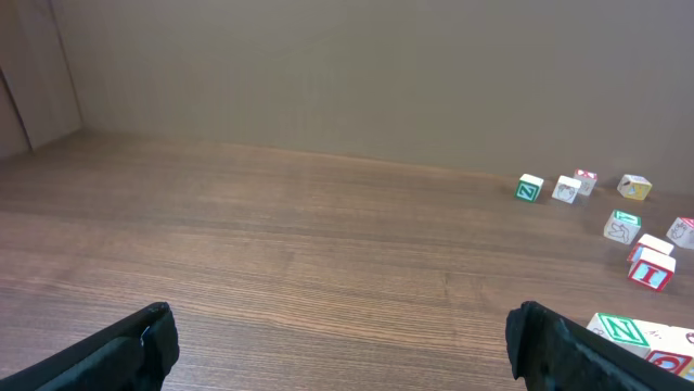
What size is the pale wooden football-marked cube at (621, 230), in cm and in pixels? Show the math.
Actual size ≈ 3.7 cm
Edge pixels: (618, 240), (627, 213)
Apparent size = √((627 - 618)² + (240 - 213)²) = 28 px
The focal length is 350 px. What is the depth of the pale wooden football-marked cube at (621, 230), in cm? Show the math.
Distance from the camera = focal length × actual size / apparent size = 350 × 3.7 / 28 = 46.2 cm
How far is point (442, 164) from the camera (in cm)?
62.2
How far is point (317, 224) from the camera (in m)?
0.438
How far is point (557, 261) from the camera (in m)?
0.412
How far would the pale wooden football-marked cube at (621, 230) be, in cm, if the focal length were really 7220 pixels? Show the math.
Distance from the camera = focal length × actual size / apparent size = 7220 × 3.7 / 28 = 954.1 cm
